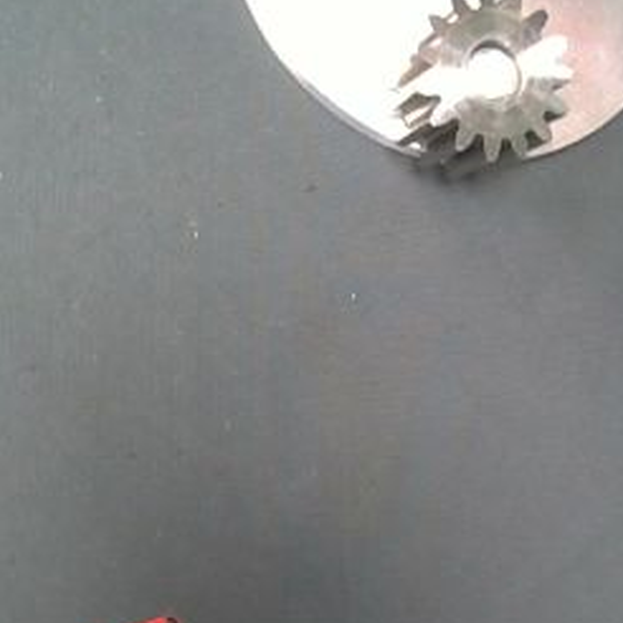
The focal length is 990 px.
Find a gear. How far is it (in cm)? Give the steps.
Location: (479, 84)
Edges: (403, 78), (571, 78)
Size in the image = 571 - 403 = 168 px
Actual size ≈ 4.3 cm
Depth = focal length * actual size / size in the image = 990 * 4.3 / 168 = 25.3 cm
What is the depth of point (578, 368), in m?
0.29
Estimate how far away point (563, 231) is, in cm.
28.4
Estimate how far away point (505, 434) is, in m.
0.28
